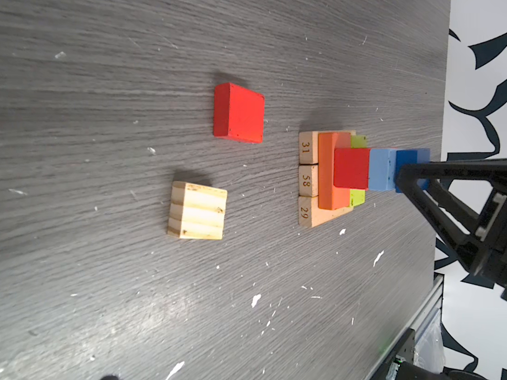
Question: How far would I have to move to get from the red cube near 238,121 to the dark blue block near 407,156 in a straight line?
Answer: Roughly 0.122 m

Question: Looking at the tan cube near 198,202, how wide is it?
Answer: Roughly 0.031 m

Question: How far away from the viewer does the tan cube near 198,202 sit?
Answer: Roughly 0.175 m

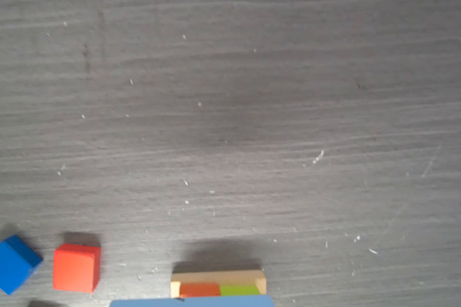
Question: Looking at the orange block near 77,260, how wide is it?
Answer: Roughly 0.033 m

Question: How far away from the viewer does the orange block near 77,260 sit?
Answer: Roughly 0.186 m

